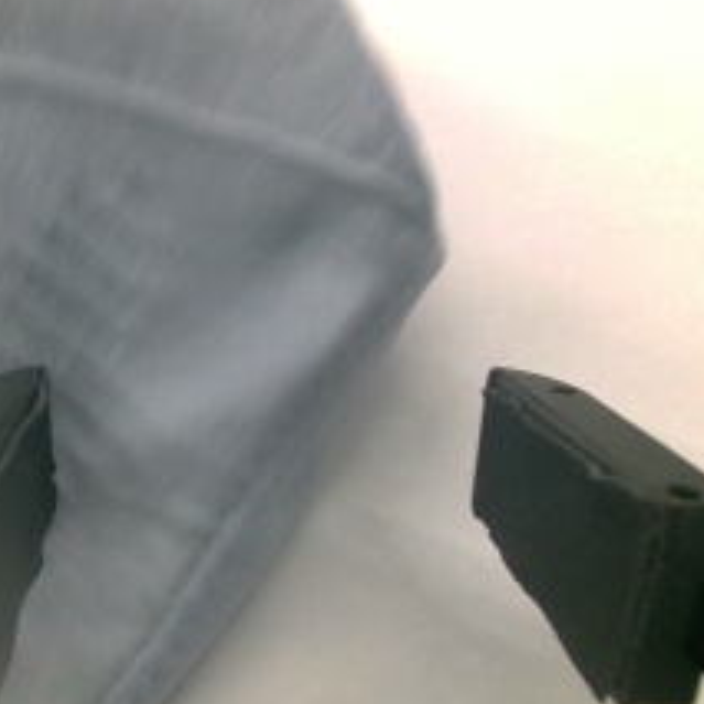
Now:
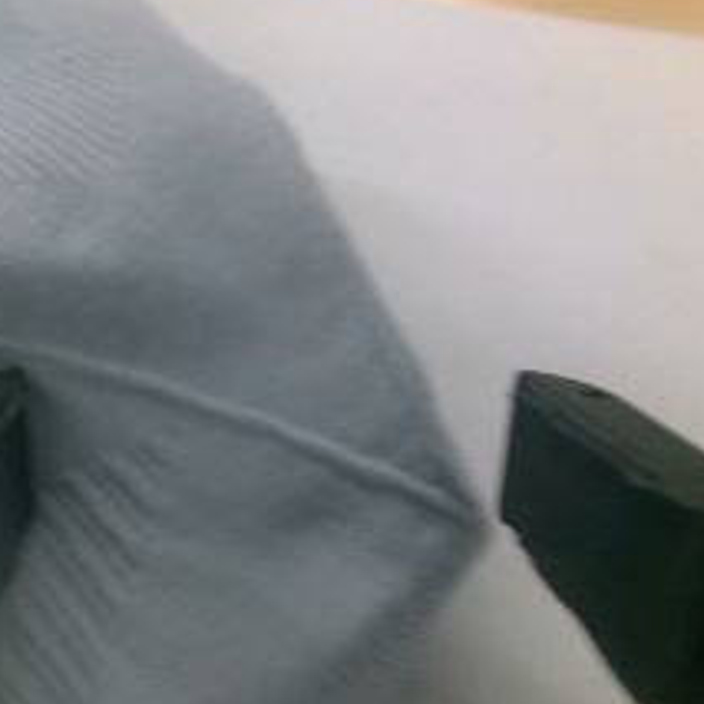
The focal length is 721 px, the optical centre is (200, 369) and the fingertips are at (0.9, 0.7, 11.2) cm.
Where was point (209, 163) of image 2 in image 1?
out of view
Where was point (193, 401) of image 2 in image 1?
[187, 120]
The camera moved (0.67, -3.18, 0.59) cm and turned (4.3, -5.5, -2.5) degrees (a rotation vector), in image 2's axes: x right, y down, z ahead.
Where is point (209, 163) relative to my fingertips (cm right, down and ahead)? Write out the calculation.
Same point in image 1: out of view, so can't triangulate
Depth by eye ≈ 11.0 cm
Right of the camera = (x - centre x) * depth / focal length = (209 - 200) * 11.0 / 721 = 0.1 cm
Down from the camera = (y - centre y) * depth / focal length = (163 - 369) * 11.0 / 721 = -3.1 cm
From the fingertips = (right, down, depth) - fingertips = (0.1, -3.1, 11.0) - (0.9, 0.7, 11.2) = (-0.8, -3.8, -0.2) cm
Between the fingers? no
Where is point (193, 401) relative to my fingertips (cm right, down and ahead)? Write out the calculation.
Same point in image 1: (187, 120)
Lens distortion: small
Without the rotation = (187, 120) rotated by (-4.3, 5.5, 2.5) degrees = (265, 180)
Shift in y = 180 - 401 = -221 px
Pixels from centre = 180 - 369 = -189 px
Depth = (focal length * move down - pixels from centre * move ahead) / shift = (721 * (-3.18) - (-189) * 0.59) / (-221) = (-2292.78 - (-111.51)) / (-221) = -2181.27 / (-221) = 9.9 cm
Right of the camera = (x - centre x) * depth / focal length = (193 - 200) * 9.9 / 721 = -0.1 cm
Down from the camera = (y - centre y) * depth / focal length = (401 - 369) * 9.9 / 721 = 0.4 cm
From the fingertips = (right, down, depth) - fingertips = (-0.1, 0.4, 9.9) - (0.9, 0.7, 11.2) = (-1.0, -0.3, -1.3) cm
Between the fingers? yes
